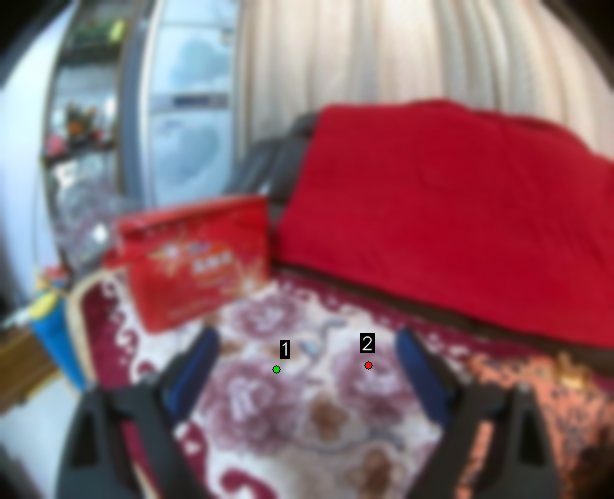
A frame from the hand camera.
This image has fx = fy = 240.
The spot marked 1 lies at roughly 27.0 cm from the camera.
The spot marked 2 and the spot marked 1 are 11.6 cm apart.
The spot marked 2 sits 27.4 cm from the camera.
